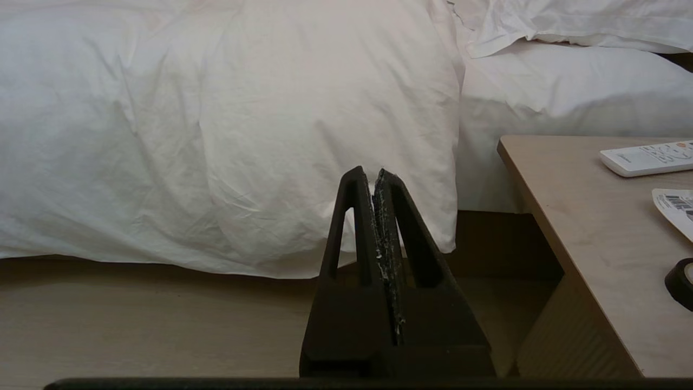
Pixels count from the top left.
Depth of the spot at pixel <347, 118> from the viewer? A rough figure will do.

472 millimetres.

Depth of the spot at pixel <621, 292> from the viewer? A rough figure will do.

318 millimetres.

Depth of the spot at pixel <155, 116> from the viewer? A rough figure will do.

560 millimetres.

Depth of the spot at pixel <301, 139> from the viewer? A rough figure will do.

475 millimetres.

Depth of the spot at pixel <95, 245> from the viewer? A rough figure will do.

657 millimetres.

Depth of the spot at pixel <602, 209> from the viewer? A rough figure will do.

401 millimetres.

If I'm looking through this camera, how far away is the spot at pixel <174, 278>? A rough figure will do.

892 millimetres.

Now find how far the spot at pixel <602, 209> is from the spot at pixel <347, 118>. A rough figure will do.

325 millimetres.

